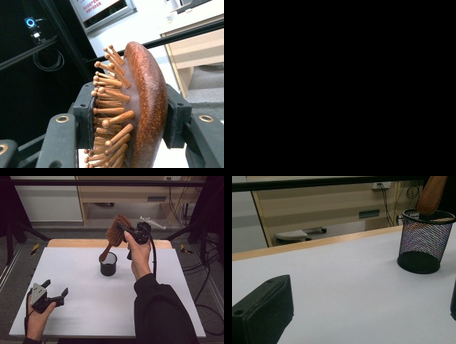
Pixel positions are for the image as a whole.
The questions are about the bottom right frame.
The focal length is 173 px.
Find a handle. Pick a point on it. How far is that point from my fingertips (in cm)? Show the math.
Where the fingertips would meet: pixel (367, 282), depth ≈ 11.4 cm
Handle: pixel (431, 194), depth ≈ 26.7 cm
Forward = object depth − fingertip depth = 26.7 − 11.4 = 15.3 cm
Right of the fingertips ≈ 11.3 cm
Down from the fingertips ≈ -12.7 cm
Straight-line distance = √(forward² + right² + down²) = √(15.3² + 11.3² + (-12.7)²) = 22.9 cm
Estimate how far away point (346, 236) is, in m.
0.531
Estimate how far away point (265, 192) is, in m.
1.190
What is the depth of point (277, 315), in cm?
7.7
